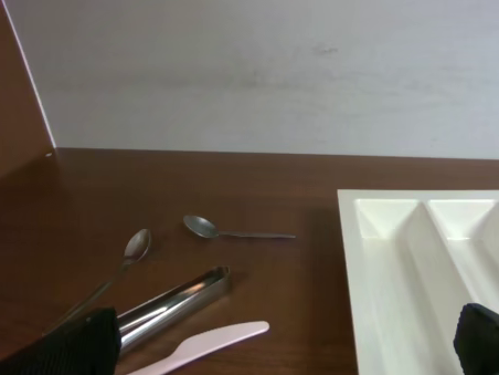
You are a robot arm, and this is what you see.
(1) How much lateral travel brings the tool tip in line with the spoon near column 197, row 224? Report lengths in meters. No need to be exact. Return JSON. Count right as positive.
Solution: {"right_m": -0.11}
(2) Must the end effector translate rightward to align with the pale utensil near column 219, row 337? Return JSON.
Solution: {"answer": false}
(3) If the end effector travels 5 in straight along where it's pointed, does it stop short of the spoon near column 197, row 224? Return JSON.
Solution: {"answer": true}
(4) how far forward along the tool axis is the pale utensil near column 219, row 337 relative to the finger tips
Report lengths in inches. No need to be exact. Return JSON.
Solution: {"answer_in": 6}
